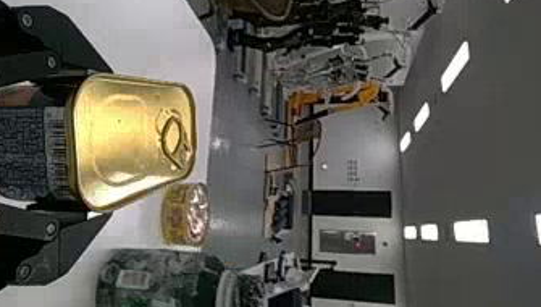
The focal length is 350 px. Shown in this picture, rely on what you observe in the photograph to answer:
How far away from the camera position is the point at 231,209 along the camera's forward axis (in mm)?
3369

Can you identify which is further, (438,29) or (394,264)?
(394,264)

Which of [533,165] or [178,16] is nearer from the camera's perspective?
[178,16]

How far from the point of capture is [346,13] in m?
2.567

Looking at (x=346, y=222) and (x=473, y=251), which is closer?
(x=473, y=251)

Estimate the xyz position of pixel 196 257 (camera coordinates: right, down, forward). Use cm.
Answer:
(-6.1, 8.5, 28.6)

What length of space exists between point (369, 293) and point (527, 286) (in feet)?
16.409

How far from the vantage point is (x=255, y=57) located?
396.8 cm

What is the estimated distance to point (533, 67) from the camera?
335.4 cm

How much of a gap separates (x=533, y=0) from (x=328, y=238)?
603.7cm

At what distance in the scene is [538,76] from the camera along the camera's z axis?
10.752 feet

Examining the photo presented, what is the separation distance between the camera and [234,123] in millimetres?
3442

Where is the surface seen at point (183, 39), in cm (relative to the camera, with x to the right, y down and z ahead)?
(-11.3, -14.7, 44.2)

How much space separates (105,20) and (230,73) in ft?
10.245

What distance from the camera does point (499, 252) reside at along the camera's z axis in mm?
3898

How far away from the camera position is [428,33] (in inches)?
242.32

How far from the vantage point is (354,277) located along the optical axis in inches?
319.88

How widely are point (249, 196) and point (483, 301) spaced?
3.038 meters

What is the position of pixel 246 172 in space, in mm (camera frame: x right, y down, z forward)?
(-271, 202, 3852)

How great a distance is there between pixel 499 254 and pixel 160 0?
4.559 m

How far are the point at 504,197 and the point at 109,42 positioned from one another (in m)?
4.441

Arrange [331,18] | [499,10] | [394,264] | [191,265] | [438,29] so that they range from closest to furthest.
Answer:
1. [191,265]
2. [331,18]
3. [499,10]
4. [438,29]
5. [394,264]

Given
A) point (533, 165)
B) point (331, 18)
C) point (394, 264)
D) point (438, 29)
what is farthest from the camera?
point (394, 264)
